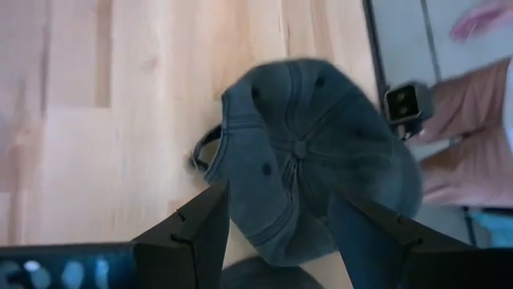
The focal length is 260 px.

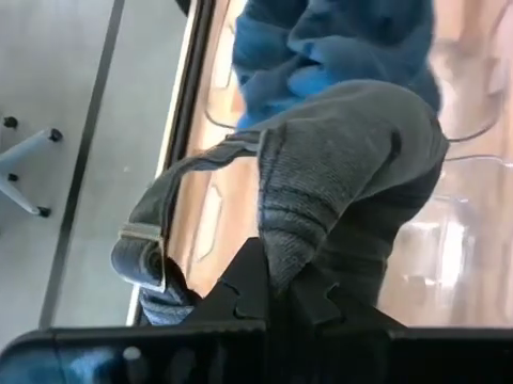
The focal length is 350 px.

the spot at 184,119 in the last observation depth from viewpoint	18.1 inches
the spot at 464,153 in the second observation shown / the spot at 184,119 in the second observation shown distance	13.0 inches
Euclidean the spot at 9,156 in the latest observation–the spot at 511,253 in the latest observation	79.3 inches
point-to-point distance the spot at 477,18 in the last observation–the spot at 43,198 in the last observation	72.6 inches
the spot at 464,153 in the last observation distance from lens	14.3 inches
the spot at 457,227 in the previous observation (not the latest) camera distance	57.3 inches
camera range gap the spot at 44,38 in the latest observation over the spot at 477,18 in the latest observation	59.1 inches
